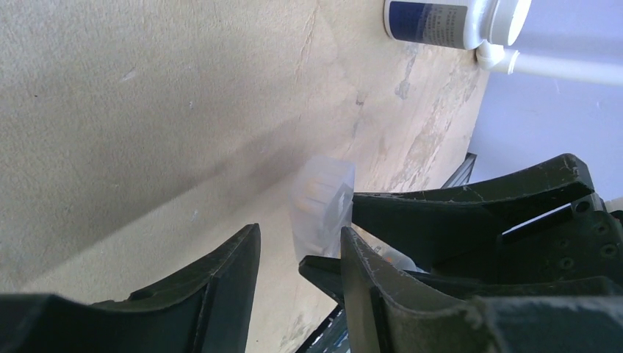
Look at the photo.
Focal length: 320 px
range the spot at <505, 223> to the white-capped bottle located at <441, 22>: 140 mm
camera range to the white-capped bottle located at <441, 22>: 213 mm
distance from camera to the spot at <114, 213>: 134 mm
depth to the spot at <109, 158>: 125 mm
